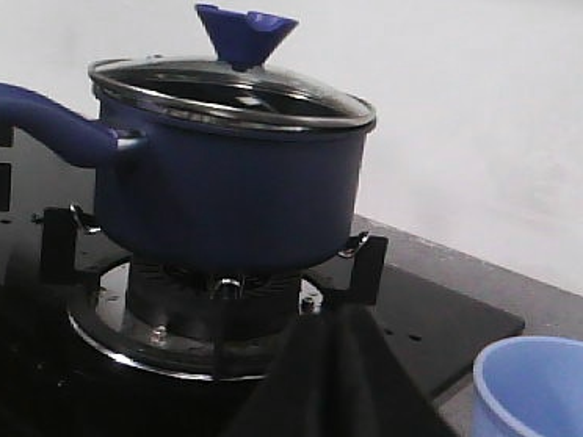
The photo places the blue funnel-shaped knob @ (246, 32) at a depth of 43 centimeters.
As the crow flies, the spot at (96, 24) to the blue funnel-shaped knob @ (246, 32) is 58 centimeters.
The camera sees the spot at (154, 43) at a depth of 89 centimeters.
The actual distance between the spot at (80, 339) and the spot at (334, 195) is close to 17 centimeters.
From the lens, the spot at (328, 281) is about 53 centimeters away.
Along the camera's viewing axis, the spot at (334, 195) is 43 centimeters out.
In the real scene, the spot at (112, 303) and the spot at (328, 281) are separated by 14 centimeters, point to point.
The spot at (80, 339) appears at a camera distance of 45 centimeters.
